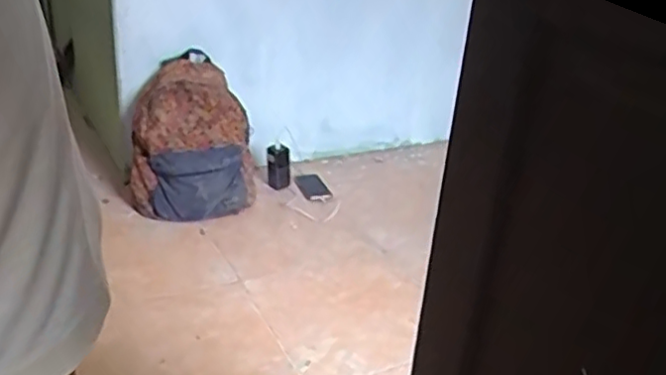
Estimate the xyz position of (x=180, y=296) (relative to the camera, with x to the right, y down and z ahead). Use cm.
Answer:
(-33.6, 24.0, 148.7)

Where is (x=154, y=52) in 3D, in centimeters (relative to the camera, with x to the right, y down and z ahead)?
(-47.5, -36.0, 179.0)

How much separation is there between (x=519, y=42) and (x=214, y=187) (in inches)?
49.79

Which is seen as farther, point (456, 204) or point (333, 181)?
point (333, 181)

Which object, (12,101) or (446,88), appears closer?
(12,101)

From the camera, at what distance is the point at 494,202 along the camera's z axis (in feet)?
2.168

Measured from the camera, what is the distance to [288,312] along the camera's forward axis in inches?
57.00

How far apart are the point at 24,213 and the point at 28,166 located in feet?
0.070

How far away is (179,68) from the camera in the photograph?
5.733ft

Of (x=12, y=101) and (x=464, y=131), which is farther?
(x=464, y=131)

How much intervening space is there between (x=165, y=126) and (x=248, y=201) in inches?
11.55

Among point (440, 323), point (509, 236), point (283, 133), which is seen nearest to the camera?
point (509, 236)

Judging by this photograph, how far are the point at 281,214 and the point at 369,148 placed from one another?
20.67 inches

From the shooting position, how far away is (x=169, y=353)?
1336 mm

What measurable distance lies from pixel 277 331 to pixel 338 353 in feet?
0.510

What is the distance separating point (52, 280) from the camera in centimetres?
30.4

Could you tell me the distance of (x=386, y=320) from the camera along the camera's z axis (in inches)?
59.41

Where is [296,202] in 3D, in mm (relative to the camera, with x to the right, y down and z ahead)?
(-101, 43, 1888)

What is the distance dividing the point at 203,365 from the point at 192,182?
0.567 m

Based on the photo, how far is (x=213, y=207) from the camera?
68.86 inches

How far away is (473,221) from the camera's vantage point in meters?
0.728

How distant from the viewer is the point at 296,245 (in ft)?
5.690

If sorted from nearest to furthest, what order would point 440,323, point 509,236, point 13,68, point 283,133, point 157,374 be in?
point 13,68
point 509,236
point 440,323
point 157,374
point 283,133
